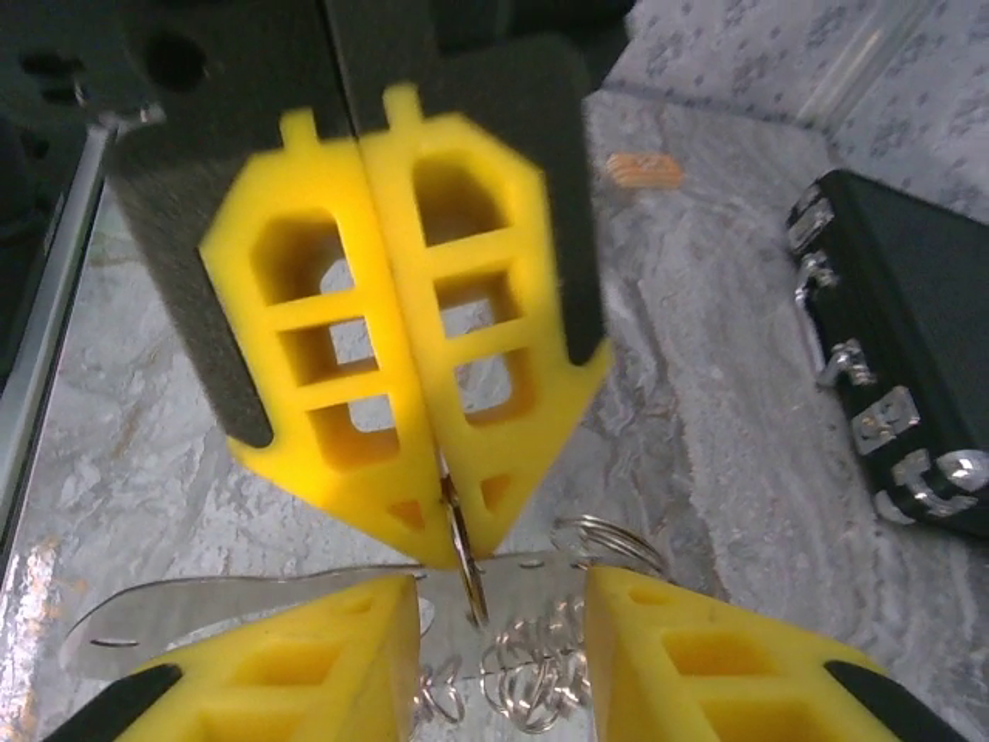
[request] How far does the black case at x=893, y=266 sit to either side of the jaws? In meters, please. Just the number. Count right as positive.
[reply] 0.270
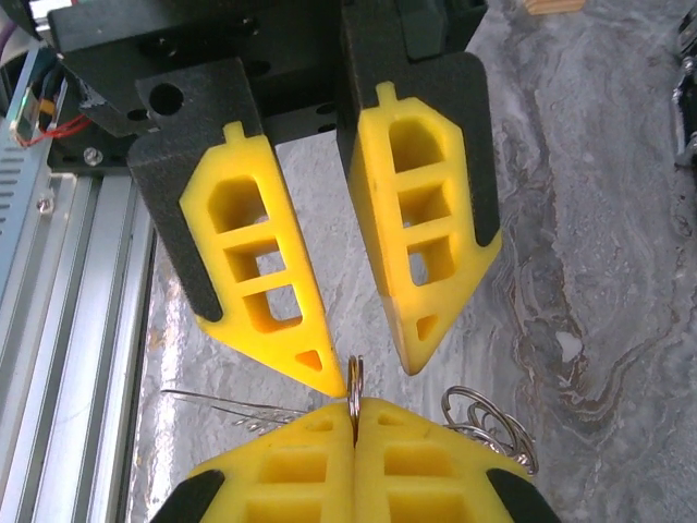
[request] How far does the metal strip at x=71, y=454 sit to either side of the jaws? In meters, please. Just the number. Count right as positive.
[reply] -0.166
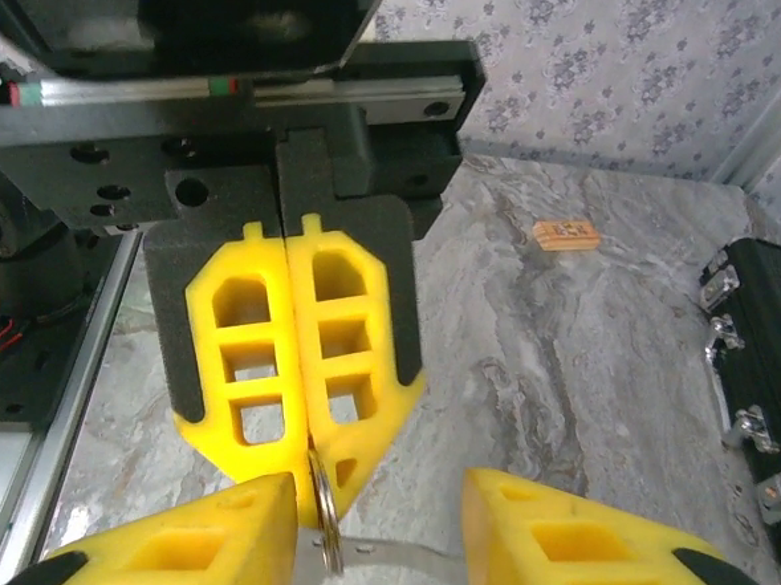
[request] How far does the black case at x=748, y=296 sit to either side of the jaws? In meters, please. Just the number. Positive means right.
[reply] 0.305
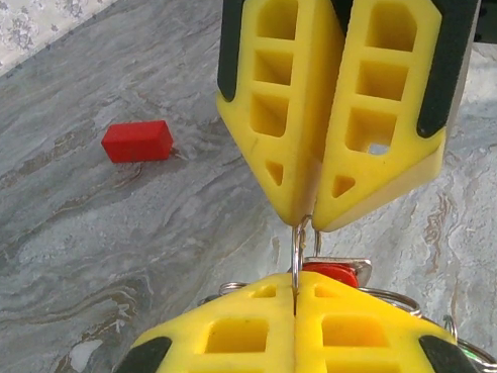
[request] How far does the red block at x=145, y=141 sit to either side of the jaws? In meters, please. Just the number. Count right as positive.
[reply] -0.142
